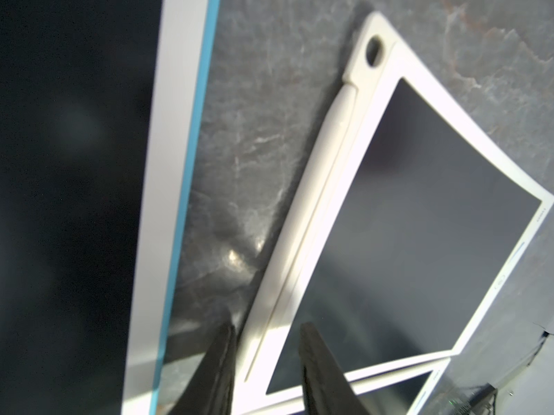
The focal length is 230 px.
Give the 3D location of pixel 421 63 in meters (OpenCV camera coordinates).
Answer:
(0.052, -0.049, 0.088)

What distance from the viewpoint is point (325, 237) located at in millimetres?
92

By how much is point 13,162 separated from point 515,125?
0.220m

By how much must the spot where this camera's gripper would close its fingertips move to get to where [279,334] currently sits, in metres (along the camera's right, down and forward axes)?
(0.007, -0.001, 0.000)

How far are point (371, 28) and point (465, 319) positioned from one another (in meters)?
0.235

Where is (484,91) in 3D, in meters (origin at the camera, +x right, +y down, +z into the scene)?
(0.100, -0.053, 0.119)

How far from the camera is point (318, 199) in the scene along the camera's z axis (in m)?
0.084

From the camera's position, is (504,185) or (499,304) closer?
(504,185)

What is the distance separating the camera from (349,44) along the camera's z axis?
0.251 feet

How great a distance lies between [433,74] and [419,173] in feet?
0.124

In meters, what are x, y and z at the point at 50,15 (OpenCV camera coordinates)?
(-0.044, -0.035, 0.041)

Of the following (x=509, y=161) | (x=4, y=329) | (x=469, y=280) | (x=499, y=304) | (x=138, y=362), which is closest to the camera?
(x=4, y=329)

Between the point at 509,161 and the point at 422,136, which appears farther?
the point at 509,161

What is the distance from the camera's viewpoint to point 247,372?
0.320 ft

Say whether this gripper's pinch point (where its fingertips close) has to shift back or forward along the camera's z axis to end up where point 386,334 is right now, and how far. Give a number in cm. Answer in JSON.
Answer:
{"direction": "forward", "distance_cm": 5.4}

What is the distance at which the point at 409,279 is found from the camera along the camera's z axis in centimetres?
13.8

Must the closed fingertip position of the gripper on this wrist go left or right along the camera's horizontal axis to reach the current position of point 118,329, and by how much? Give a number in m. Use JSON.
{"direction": "left", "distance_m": 0.042}

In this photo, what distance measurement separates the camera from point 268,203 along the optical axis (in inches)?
3.26

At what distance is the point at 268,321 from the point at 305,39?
0.092 metres

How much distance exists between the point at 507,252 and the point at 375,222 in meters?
0.170

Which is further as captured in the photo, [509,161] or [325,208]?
[509,161]

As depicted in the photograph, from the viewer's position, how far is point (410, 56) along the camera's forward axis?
0.084 metres

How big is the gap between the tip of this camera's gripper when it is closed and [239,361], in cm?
1.4

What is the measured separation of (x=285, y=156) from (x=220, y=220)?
0.099 ft

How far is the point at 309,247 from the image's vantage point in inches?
3.51

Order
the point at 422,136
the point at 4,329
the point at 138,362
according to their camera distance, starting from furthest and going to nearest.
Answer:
the point at 422,136, the point at 138,362, the point at 4,329

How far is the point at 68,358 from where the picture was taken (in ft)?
0.212
